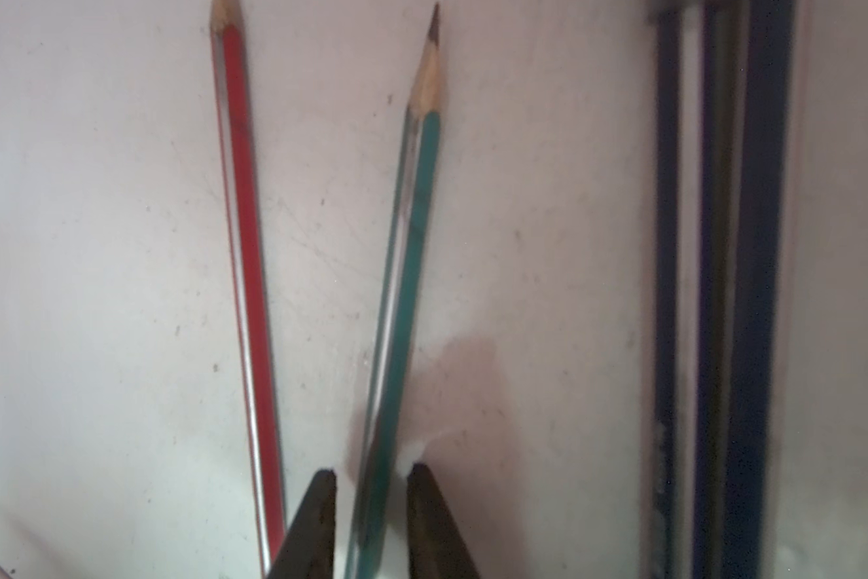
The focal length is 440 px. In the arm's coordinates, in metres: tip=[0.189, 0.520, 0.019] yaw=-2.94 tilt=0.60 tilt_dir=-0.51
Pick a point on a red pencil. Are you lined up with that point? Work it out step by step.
Red pencil: at (224, 24)
Going straight down, the gripper lands at: (384, 484)
Offset right in the picture ~ -0.041 m
Offset up in the picture ~ 0.097 m
Picture right, in the arm's axes = (cos(yaw), sin(yaw)) = (cos(-2.94), sin(-2.94)) = (-0.980, -0.200)
Picture up, in the arm's axes = (-sin(yaw), cos(yaw)) = (0.200, -0.980)
Move = offset right * picture right + offset up * picture up = -0.041 * (-0.980, -0.200) + 0.097 * (0.200, -0.980) = (0.060, -0.087) m
New position = tip + move = (0.189, 0.520) + (0.060, -0.087) = (0.249, 0.433) m
Distance to move = sqrt(0.060**2 + (-0.087)**2) = 0.106 m
Lined up (within 0.02 m)? 0.106 >= 0.02, so no
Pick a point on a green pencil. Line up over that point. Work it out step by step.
Green pencil: at (420, 136)
Going straight down, the gripper lands at: (384, 484)
Offset right in the picture ~ 0.008 m
Offset up in the picture ~ 0.071 m
Picture right, in the arm's axes = (cos(yaw), sin(yaw)) = (cos(-2.94), sin(-2.94)) = (-0.980, -0.200)
Picture up, in the arm's axes = (-sin(yaw), cos(yaw)) = (0.200, -0.980)
Move = offset right * picture right + offset up * picture up = 0.008 * (-0.980, -0.200) + 0.071 * (0.200, -0.980) = (0.006, -0.071) m
New position = tip + move = (0.189, 0.520) + (0.006, -0.071) = (0.195, 0.449) m
Distance to move = sqrt(0.006**2 + (-0.071)**2) = 0.071 m
Lined up before the move (within 0.02 m)? 0.071 >= 0.02, so no
